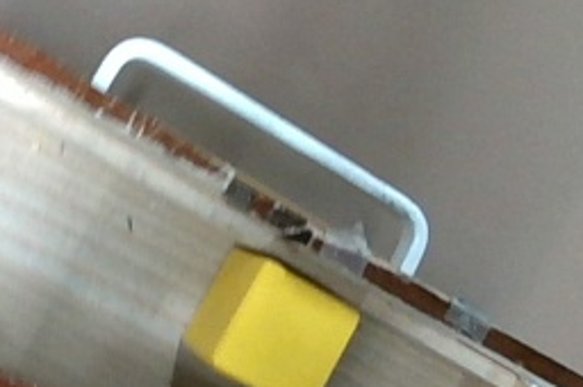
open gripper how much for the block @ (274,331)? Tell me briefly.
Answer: Best guess: 6.2 cm.
